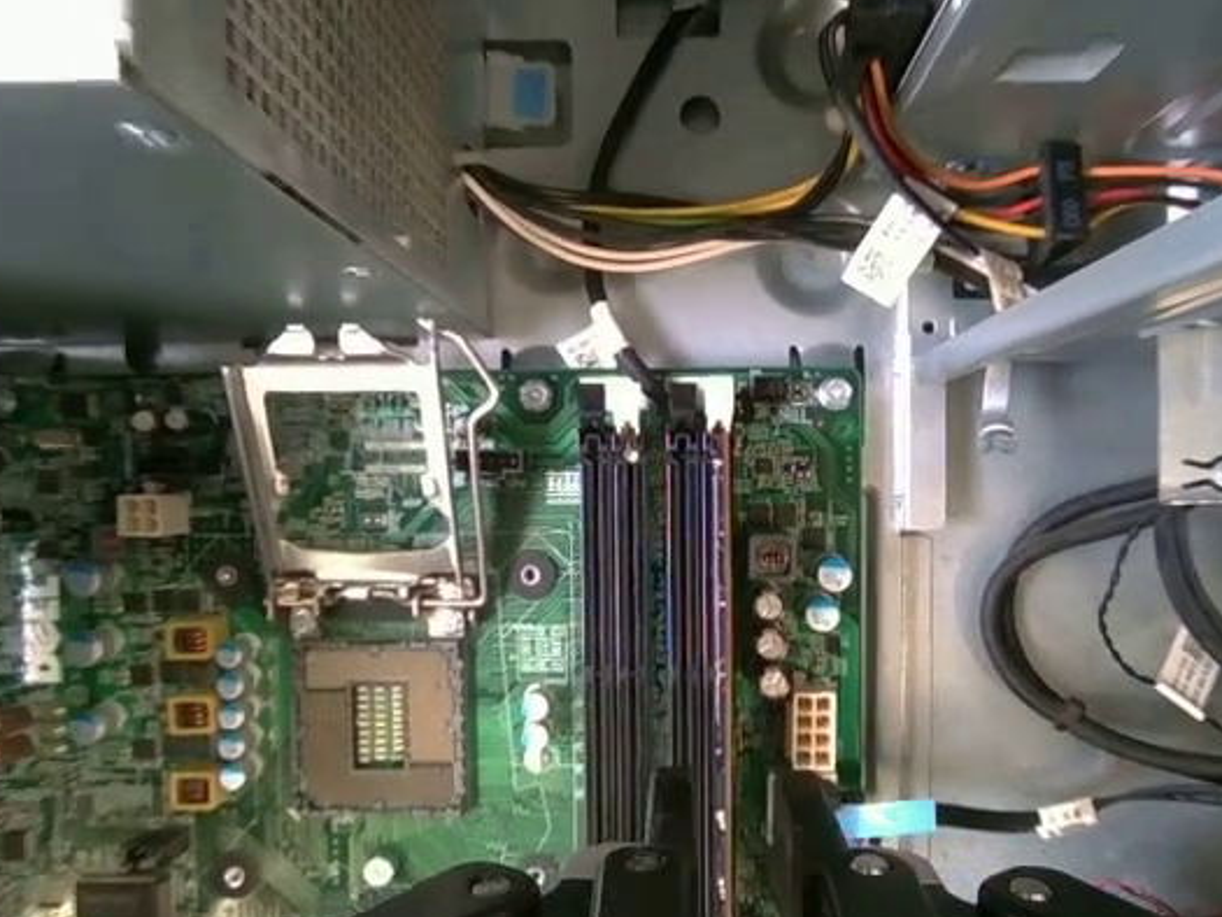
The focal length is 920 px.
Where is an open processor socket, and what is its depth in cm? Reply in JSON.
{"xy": [382, 724], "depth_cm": 22.4}
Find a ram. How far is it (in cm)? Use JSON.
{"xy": [720, 645], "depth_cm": 19.9}
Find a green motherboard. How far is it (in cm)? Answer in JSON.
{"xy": [536, 576], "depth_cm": 22.3}
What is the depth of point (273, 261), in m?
0.147
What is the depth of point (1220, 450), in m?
0.179
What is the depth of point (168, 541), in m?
0.223
